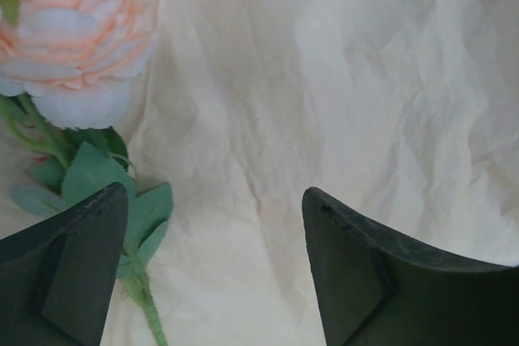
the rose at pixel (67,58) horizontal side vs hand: left
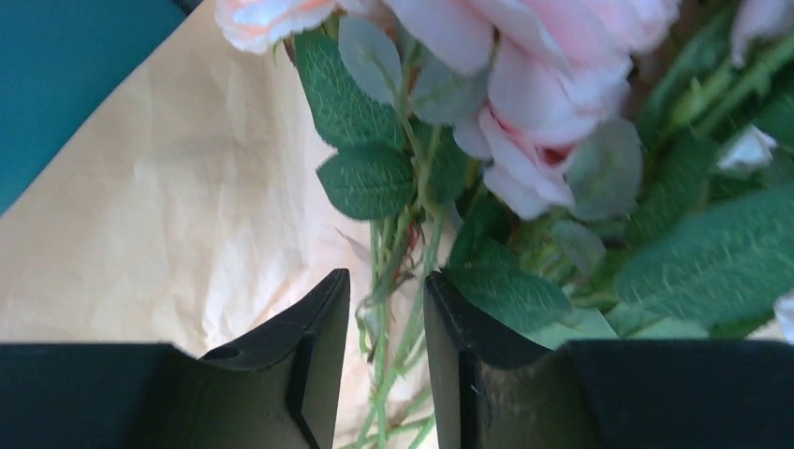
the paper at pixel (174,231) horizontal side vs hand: left
